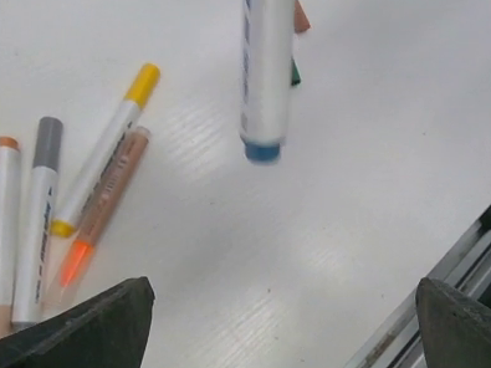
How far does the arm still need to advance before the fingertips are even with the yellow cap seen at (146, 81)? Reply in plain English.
Along the tool axis, the yellow cap seen at (146, 81) sits beyond the tool tip by 185 mm.
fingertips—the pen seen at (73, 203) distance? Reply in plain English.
Right now, the pen seen at (73, 203) is 179 mm from the gripper tips.
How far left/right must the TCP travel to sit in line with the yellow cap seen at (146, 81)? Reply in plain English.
In the left-right direction, the yellow cap seen at (146, 81) is displaced from the claw by 92 mm left.
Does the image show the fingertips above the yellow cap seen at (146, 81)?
No.
